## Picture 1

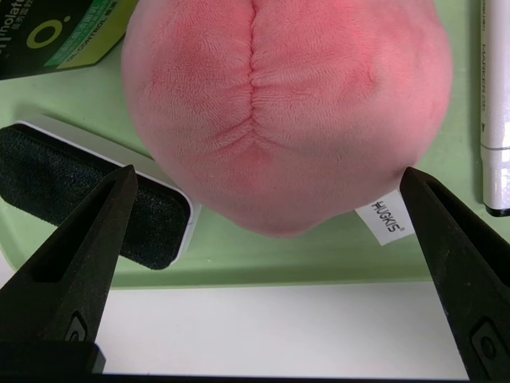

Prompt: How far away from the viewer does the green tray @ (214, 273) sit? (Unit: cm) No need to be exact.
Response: 24

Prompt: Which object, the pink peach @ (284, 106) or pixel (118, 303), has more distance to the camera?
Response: pixel (118, 303)

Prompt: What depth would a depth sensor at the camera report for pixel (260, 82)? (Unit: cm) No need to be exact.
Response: 11

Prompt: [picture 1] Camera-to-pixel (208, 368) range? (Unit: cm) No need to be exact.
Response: 29

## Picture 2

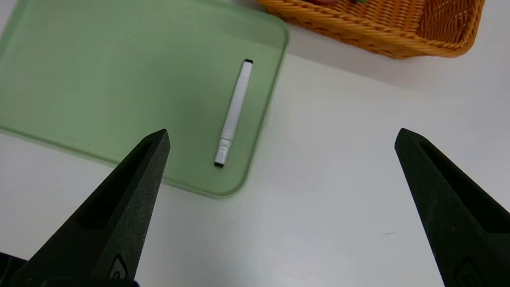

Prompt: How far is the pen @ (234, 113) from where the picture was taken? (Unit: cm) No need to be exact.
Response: 40

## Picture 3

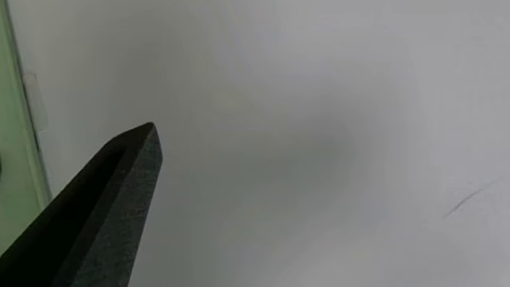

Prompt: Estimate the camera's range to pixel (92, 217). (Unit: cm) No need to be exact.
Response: 10

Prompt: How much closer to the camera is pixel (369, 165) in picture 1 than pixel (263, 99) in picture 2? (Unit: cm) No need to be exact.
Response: 29

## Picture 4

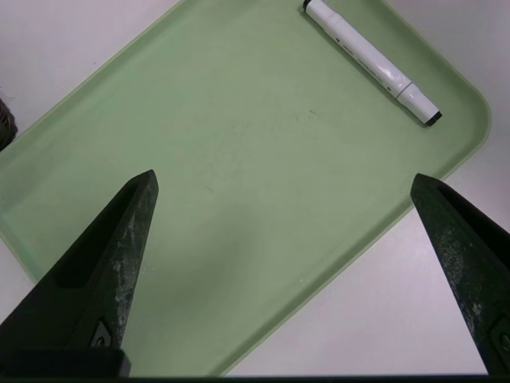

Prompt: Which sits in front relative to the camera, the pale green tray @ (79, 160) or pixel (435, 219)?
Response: pixel (435, 219)

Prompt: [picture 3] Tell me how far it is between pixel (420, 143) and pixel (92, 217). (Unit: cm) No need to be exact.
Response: 22

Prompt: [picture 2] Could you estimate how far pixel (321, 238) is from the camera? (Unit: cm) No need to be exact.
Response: 38

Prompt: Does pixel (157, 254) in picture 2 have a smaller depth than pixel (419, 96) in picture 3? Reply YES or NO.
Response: NO

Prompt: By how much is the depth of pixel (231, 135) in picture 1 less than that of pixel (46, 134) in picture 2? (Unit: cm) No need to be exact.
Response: 28

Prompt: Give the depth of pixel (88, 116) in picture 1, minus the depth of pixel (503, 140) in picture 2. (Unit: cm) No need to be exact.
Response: -20

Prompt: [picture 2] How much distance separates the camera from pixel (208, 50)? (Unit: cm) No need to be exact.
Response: 43

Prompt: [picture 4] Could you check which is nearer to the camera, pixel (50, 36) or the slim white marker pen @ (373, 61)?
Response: slim white marker pen @ (373, 61)

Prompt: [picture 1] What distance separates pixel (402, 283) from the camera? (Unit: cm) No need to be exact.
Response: 22

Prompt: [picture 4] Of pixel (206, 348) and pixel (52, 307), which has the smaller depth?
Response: pixel (52, 307)

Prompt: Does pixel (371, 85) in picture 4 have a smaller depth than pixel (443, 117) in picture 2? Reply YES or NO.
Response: YES

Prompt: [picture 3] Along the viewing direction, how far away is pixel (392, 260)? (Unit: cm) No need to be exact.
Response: 29

